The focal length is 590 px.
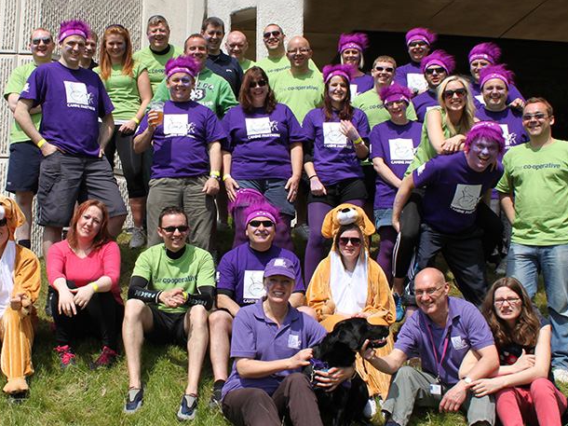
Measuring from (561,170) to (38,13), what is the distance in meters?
6.36

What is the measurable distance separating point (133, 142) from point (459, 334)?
3.45 m

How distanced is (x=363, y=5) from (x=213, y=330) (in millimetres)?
7816

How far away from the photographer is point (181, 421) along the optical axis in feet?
12.2

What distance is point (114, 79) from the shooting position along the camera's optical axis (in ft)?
19.5

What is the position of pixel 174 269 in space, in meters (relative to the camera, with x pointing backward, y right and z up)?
(-4.51, -0.84, -0.44)

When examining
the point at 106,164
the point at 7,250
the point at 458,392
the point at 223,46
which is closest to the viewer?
the point at 458,392

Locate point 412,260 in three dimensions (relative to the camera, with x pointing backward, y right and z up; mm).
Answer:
(-4890, 1053, -388)

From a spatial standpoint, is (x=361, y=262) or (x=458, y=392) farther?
(x=361, y=262)

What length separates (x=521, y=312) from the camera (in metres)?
3.96

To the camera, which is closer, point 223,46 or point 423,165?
point 423,165

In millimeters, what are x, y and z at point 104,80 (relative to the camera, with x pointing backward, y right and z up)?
(-5953, -1823, 1345)

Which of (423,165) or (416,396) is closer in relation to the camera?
(416,396)

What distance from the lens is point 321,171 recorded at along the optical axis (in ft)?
18.2

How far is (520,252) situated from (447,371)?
4.51 feet

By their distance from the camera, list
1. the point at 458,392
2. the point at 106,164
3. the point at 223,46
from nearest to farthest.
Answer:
1. the point at 458,392
2. the point at 106,164
3. the point at 223,46

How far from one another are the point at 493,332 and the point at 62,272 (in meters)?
3.11

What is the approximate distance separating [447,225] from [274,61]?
2989mm

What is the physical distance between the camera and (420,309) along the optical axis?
407 centimetres

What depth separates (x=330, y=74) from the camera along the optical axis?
5640mm

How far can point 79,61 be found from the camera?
211 inches

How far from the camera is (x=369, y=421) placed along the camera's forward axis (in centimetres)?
391

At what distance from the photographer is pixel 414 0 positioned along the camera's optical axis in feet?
33.5
